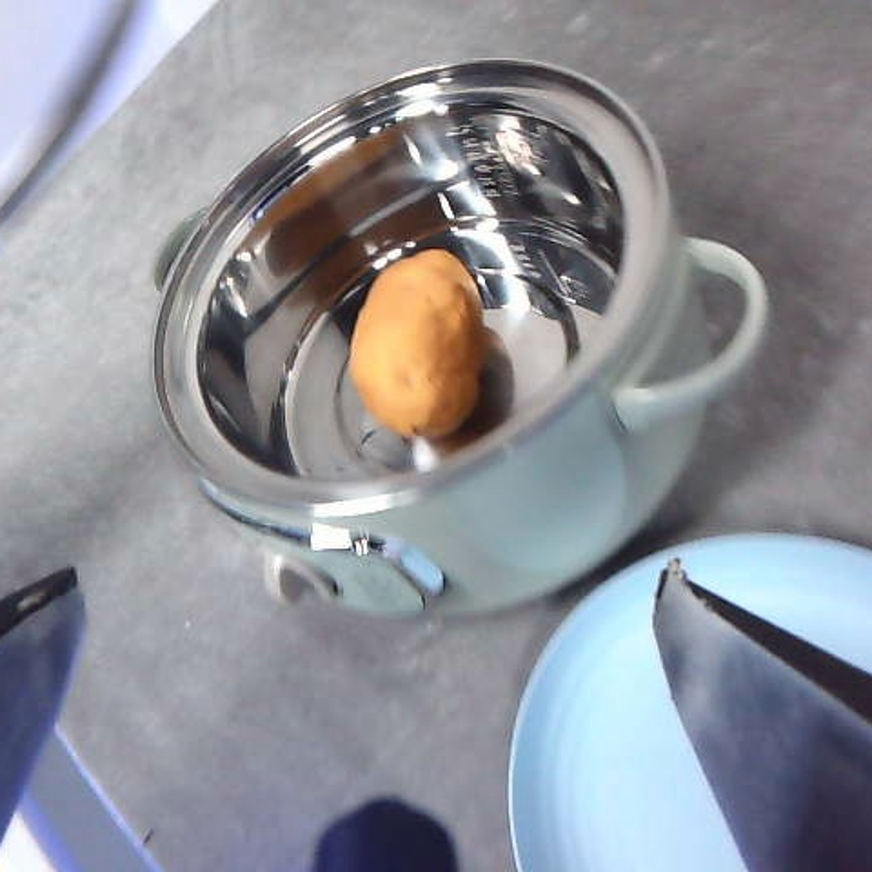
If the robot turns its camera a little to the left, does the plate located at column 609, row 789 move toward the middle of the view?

no

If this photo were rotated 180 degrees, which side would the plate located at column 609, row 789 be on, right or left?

left

